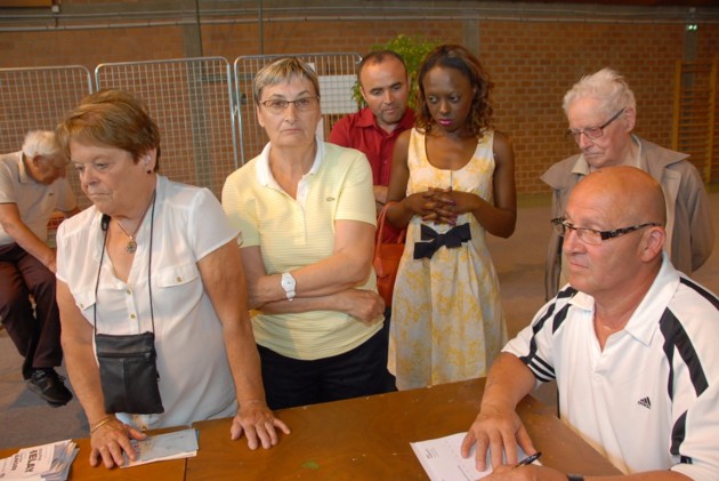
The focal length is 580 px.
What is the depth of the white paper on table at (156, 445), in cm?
140.1
